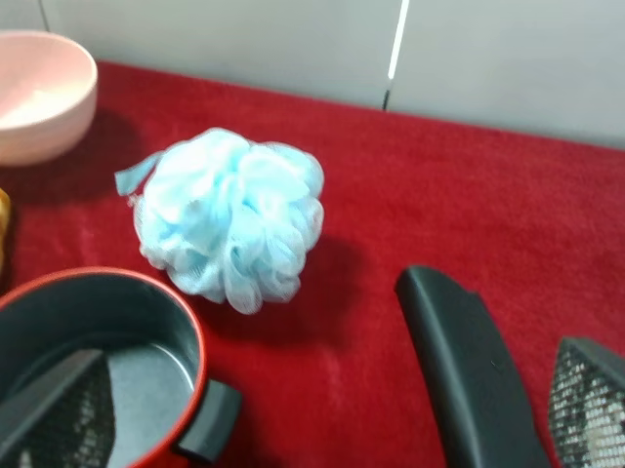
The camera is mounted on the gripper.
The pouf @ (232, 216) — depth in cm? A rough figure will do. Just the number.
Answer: 41
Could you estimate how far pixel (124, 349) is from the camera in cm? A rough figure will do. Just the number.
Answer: 43
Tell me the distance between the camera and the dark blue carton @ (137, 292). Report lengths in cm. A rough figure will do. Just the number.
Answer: Not in frame.
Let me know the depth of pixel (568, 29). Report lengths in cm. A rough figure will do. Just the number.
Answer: 59
